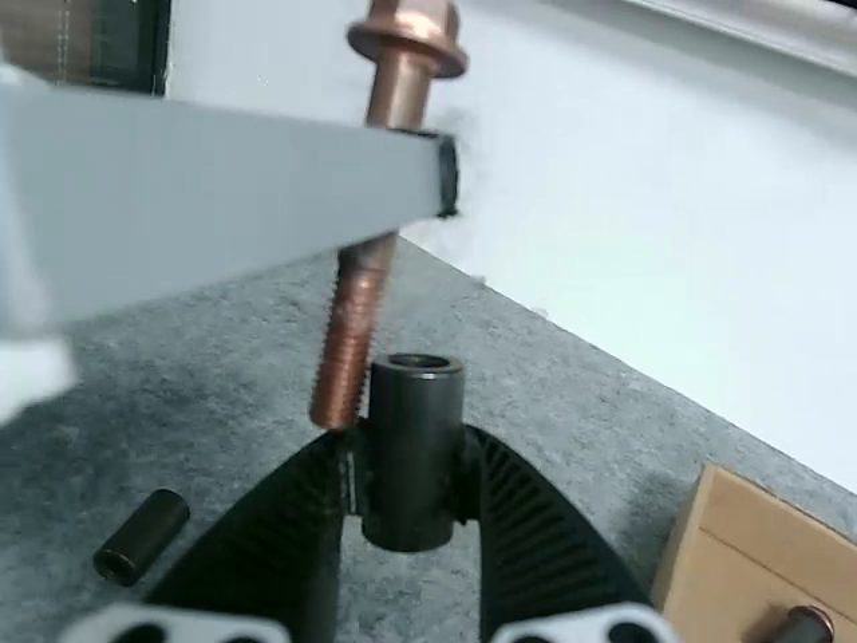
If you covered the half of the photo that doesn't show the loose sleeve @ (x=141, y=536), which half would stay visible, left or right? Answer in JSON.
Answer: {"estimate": "left"}
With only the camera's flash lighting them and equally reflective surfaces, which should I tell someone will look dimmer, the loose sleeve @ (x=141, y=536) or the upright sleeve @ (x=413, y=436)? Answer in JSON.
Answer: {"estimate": "the loose sleeve"}
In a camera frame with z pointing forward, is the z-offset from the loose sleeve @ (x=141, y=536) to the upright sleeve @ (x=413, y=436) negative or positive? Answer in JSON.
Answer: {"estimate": "negative"}
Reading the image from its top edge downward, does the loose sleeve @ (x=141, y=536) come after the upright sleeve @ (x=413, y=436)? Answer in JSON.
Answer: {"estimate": "yes"}
